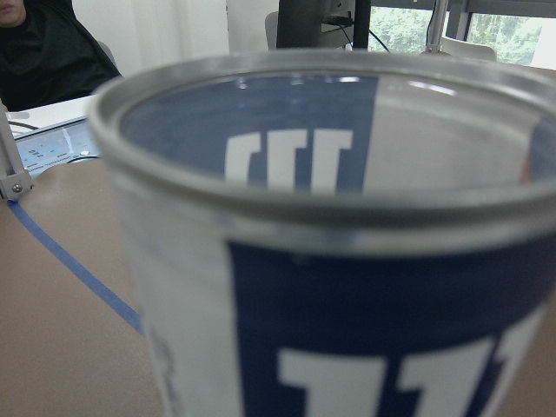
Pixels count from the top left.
How much farther away does the surface at x=512, y=350 sit than the surface at x=234, y=325?
(A) 61 mm
(B) 86 mm
(C) 43 mm
(D) 31 mm
Answer:
A
Straight-line distance, the surface at x=64, y=346 to the surface at x=531, y=248?
(A) 289 mm
(B) 543 mm
Answer:
A
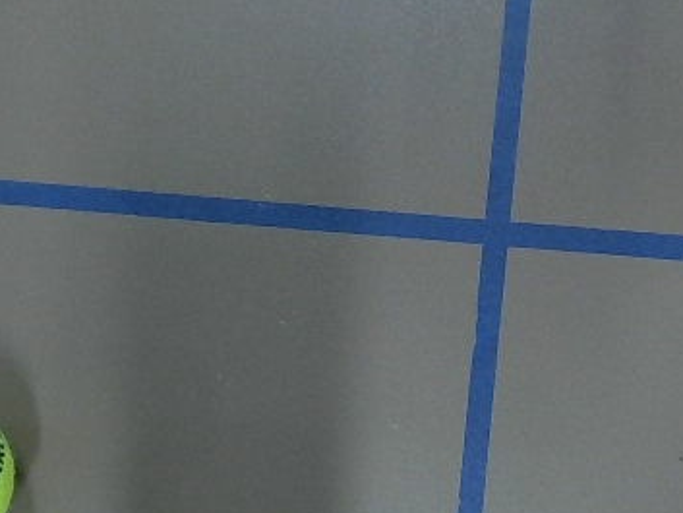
Straight-line distance, the surface at x=29, y=175 to the surface at x=296, y=107?
(A) 114 mm
(B) 68 mm
Answer:
A
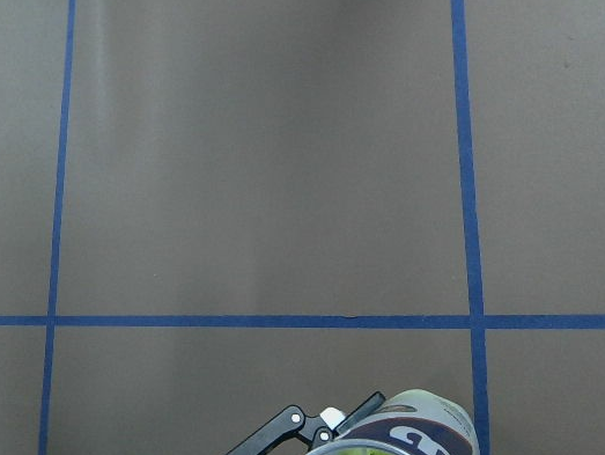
Straight-line distance, the surface at x=191, y=339 to the surface at x=38, y=21?
(A) 1956 mm
(B) 889 mm
(C) 404 mm
(D) 184 mm
Answer:
C
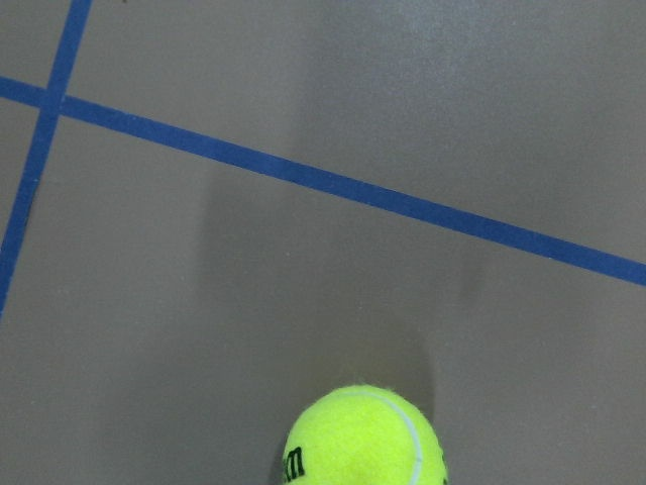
Straight-line distance, the surface at x=527, y=414 to the surface at x=263, y=446?
(A) 80 mm
(B) 132 mm
Answer:
B
